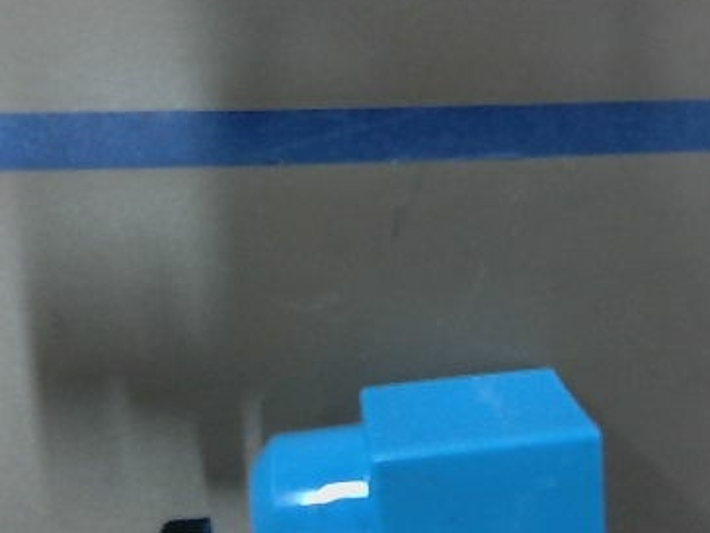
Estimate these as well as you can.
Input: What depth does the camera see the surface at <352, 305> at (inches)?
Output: From the lens, the surface at <352, 305> is about 6.7 inches away.
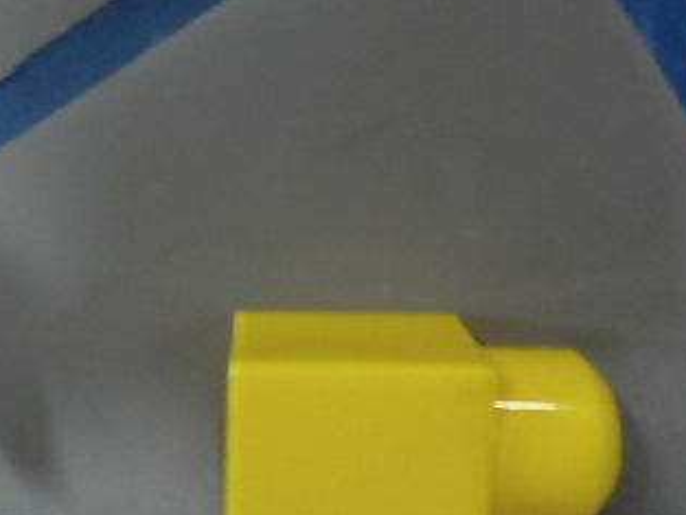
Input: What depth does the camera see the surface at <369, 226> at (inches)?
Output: From the lens, the surface at <369, 226> is about 6.7 inches away.
